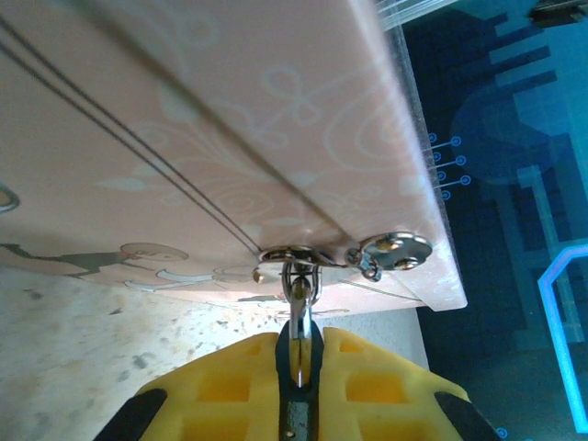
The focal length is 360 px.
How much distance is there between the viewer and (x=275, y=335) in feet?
0.281

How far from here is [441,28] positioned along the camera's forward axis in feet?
2.169

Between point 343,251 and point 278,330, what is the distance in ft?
0.346

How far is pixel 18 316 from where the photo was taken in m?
0.076

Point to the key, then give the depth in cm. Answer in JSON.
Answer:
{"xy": [299, 333], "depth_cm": 7.3}

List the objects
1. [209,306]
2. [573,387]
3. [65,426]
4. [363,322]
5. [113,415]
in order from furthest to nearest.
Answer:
[573,387]
[363,322]
[209,306]
[65,426]
[113,415]

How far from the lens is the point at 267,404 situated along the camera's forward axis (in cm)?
6.0

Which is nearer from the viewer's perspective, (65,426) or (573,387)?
(65,426)

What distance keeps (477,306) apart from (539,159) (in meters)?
0.274

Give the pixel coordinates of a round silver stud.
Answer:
(395,250)

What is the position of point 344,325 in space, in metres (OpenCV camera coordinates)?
(0.038, 0.078, 0.263)

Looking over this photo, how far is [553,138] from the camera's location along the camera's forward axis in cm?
59.1

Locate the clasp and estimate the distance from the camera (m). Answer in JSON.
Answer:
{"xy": [292, 253], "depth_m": 0.076}

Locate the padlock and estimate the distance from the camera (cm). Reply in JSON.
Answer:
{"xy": [299, 280], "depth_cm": 7.6}

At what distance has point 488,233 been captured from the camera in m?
0.629

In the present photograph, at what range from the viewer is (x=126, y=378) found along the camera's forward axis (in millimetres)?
95

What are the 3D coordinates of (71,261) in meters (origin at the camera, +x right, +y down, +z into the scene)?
(-0.048, 0.009, 0.076)

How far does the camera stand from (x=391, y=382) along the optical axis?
70 millimetres

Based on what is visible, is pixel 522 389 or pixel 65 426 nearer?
pixel 65 426

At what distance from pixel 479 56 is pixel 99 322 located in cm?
73.9

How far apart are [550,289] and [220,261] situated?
2.248ft
